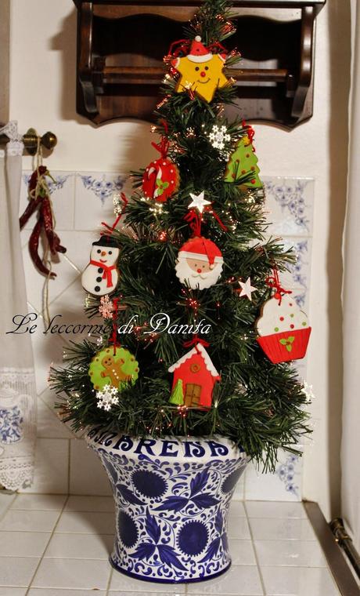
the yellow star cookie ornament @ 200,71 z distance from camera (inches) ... 49.0
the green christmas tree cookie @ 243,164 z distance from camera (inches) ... 49.6
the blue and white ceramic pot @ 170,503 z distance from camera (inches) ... 48.8
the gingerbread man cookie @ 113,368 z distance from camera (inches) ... 49.3
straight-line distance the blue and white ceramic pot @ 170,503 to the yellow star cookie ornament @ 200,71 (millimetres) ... 557
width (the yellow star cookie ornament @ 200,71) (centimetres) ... 7.7
